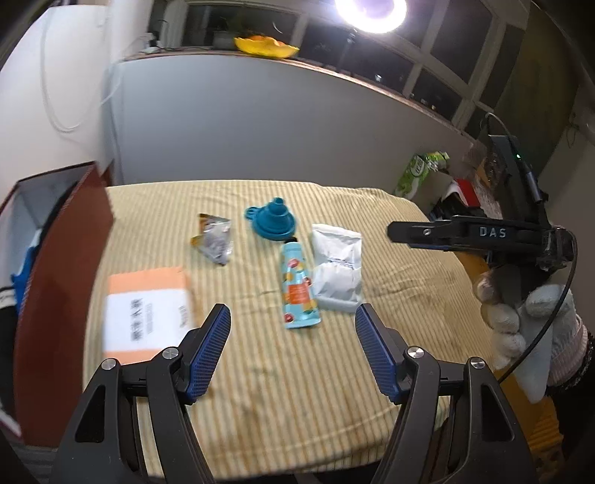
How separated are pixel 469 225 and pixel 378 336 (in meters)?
0.102

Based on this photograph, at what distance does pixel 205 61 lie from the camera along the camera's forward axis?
423 mm

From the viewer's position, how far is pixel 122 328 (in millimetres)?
142

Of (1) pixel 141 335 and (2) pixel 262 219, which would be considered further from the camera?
(2) pixel 262 219

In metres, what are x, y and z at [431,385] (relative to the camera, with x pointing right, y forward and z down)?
(0.044, 0.055, 0.044)

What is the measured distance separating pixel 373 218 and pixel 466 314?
247mm

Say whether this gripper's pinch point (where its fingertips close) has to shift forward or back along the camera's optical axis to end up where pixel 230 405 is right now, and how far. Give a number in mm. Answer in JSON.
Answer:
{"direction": "forward", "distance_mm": 35}

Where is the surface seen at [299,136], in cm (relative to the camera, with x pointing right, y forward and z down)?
(1.7, 68.2, -36.1)

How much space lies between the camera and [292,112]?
24.14 inches

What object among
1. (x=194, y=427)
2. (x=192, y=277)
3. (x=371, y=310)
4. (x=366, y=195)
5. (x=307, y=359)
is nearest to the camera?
(x=371, y=310)

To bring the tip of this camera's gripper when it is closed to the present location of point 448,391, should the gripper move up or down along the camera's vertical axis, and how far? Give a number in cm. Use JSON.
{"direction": "down", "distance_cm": 1.9}

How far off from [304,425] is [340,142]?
788 millimetres

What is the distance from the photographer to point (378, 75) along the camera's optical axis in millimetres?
1136

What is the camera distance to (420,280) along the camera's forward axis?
0.323 m

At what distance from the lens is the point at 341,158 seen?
779 millimetres

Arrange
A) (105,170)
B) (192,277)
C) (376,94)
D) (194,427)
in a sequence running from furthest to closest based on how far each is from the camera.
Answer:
1. (376,94)
2. (105,170)
3. (192,277)
4. (194,427)

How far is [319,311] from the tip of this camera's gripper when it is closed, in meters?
0.131

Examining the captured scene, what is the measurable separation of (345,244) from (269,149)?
514 mm

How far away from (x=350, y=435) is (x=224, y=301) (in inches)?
7.68

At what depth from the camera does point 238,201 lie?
1.115ft

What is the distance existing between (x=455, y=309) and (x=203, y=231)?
1.307 ft

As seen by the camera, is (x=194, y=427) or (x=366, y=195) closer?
(x=194, y=427)

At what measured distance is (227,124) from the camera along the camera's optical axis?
593 millimetres

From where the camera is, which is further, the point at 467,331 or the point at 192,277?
the point at 467,331

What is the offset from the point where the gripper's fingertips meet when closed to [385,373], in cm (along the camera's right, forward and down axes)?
(3.5, -5.8, 1.3)

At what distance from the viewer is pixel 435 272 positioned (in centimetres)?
34.6

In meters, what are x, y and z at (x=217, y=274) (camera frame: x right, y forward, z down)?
(-0.088, 0.251, 0.030)
